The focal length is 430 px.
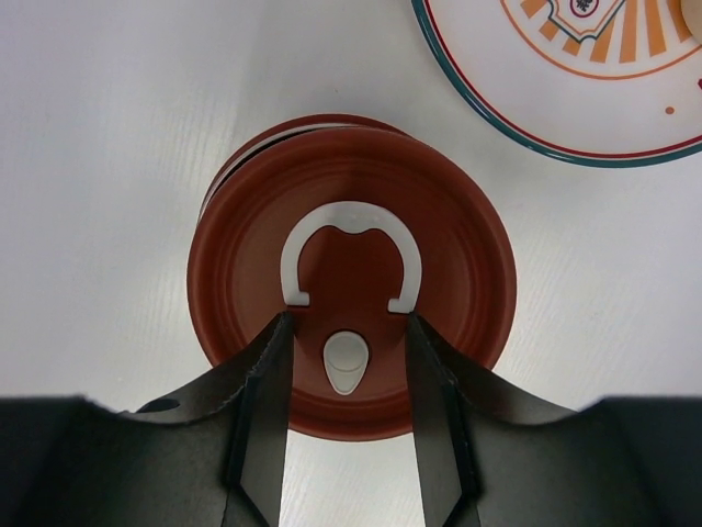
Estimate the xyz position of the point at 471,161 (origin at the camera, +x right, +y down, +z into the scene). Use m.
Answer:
(0.057, -0.052, 0.210)

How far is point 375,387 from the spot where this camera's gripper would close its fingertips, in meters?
0.03

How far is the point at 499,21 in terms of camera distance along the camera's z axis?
0.608 feet

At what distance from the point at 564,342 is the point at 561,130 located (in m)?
0.12

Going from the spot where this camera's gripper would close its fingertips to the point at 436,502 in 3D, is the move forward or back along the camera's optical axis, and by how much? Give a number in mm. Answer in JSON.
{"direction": "back", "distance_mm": 63}

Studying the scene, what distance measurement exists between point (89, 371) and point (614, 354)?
0.30m

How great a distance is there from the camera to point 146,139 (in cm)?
20.3

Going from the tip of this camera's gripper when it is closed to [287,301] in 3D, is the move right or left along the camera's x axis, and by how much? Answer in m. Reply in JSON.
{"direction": "left", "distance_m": 0.021}

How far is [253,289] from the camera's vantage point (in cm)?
15.0

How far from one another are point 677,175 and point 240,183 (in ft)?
0.70

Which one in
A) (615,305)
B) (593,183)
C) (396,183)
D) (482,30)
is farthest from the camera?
(615,305)

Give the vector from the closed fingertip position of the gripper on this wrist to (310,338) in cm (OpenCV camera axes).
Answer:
(-1.4, 0.5, 0.0)

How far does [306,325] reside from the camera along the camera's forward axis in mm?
148

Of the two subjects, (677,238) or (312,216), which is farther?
(677,238)

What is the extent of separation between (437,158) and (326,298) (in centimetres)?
5.8

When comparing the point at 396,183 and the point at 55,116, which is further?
the point at 55,116

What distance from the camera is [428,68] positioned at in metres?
0.20

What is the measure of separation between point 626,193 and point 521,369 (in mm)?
110

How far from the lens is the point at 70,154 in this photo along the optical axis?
0.20 metres

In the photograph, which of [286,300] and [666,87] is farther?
[666,87]

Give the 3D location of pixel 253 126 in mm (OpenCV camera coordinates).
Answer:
(-48, -67, 202)

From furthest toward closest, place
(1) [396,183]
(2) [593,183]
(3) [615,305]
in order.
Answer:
(3) [615,305], (2) [593,183], (1) [396,183]

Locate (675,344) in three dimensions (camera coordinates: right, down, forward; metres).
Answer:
(0.184, 0.044, 0.245)

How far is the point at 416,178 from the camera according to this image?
135 millimetres

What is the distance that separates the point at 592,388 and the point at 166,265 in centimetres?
25.2

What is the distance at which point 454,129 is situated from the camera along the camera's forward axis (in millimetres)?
205

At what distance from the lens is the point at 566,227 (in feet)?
0.73
